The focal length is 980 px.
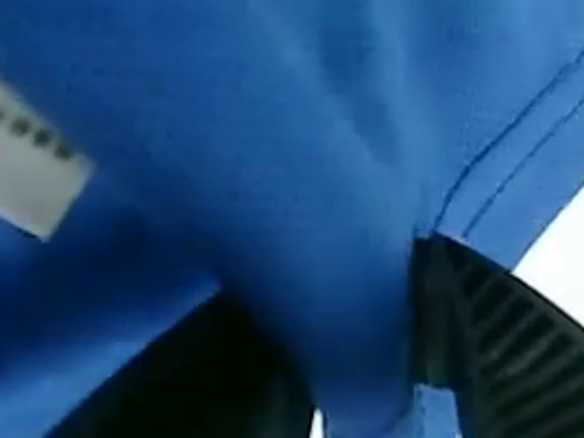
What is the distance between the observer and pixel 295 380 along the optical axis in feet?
0.406

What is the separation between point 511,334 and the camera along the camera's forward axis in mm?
112

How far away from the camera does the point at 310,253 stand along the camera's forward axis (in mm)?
126

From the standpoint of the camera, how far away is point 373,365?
0.432 ft

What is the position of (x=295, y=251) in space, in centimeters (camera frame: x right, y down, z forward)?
(0.0, 0.4, 12.6)

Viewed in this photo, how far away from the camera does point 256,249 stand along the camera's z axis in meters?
0.126

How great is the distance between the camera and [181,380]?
4.35 inches

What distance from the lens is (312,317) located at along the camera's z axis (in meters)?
0.127

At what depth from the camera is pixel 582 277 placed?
0.185m

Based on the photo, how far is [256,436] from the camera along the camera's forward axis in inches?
4.03
